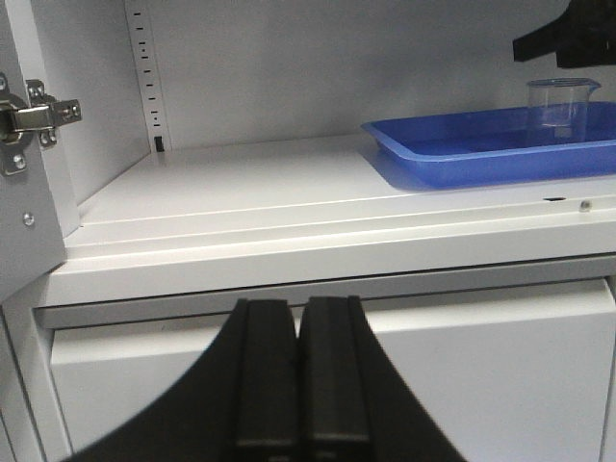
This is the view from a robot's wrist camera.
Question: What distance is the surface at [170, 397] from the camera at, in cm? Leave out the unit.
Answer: 7.7

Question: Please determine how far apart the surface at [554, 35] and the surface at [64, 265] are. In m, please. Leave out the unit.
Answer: 0.442

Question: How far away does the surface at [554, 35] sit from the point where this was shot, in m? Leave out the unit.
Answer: 0.422

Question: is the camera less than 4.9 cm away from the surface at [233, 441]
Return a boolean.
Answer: false

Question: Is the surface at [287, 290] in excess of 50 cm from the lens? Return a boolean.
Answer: false

